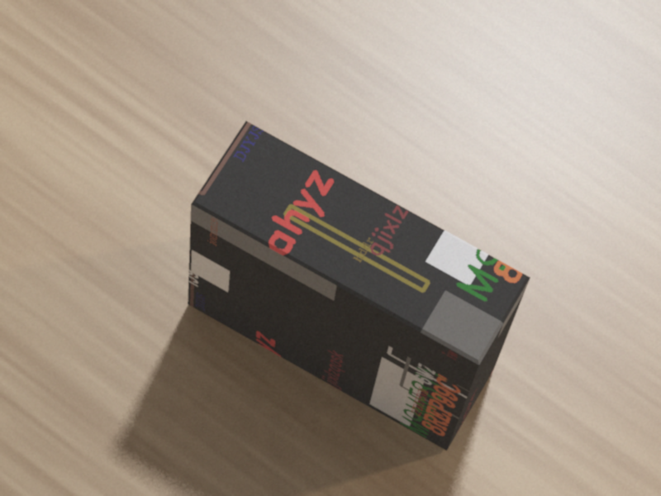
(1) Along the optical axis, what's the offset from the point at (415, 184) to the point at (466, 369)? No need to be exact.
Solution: -88 millimetres
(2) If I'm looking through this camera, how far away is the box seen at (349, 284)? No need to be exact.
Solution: 580 millimetres
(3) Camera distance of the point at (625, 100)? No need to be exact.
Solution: 684 millimetres
